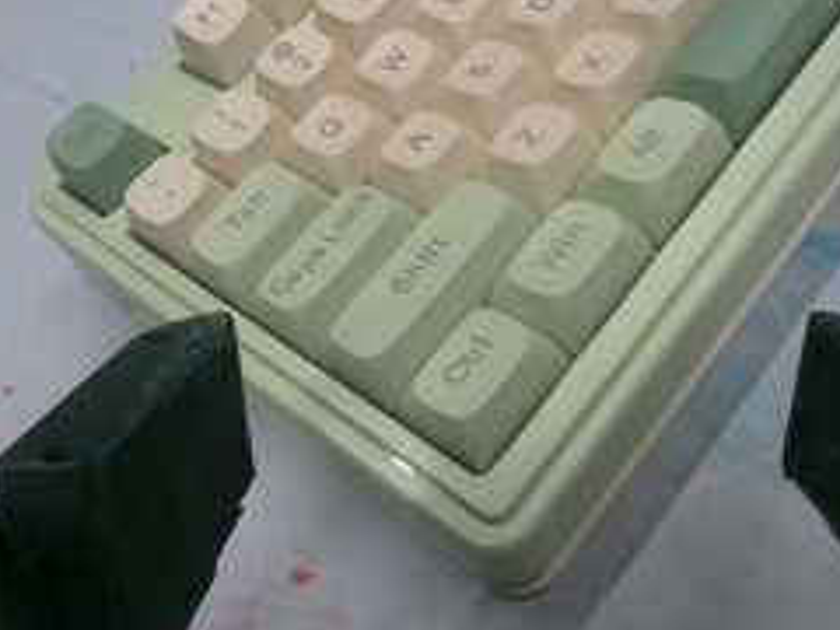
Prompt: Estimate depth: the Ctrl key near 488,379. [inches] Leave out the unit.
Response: 4.4

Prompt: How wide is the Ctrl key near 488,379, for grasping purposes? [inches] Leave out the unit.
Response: 0.9

